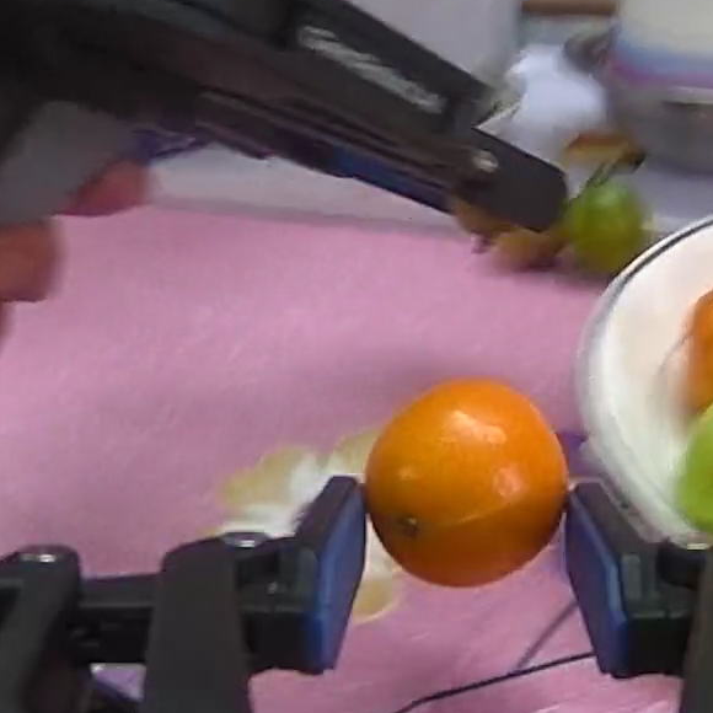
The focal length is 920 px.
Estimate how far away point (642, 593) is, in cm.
9.8
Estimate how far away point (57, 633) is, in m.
0.075
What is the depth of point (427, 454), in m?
0.136
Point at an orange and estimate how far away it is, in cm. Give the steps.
Location: (466, 478)
Opposite edges: (415, 400), (517, 569)
Apparent size = sqrt((517 - 415)^2 + (569 - 400)^2) = 197 px
Real size ≈ 3.1 cm
Depth = focal length * real size / apparent size = 920 * 3.1 / 197 = 14.5 cm
